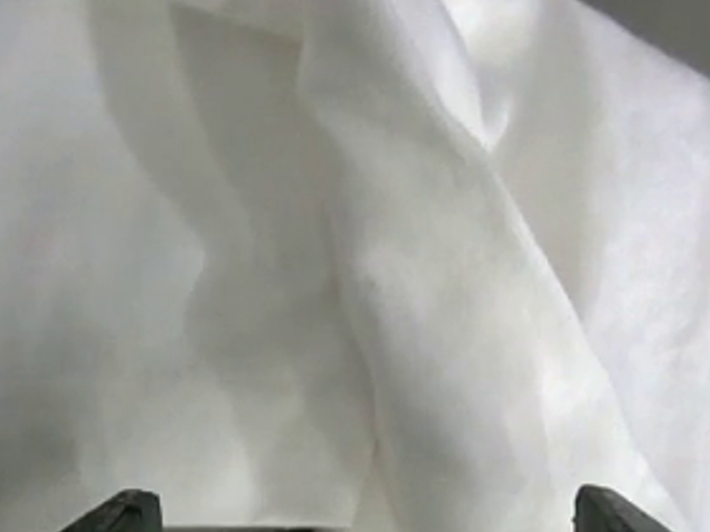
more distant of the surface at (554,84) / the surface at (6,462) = The surface at (554,84)
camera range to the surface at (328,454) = 7 inches
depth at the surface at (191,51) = 6 inches
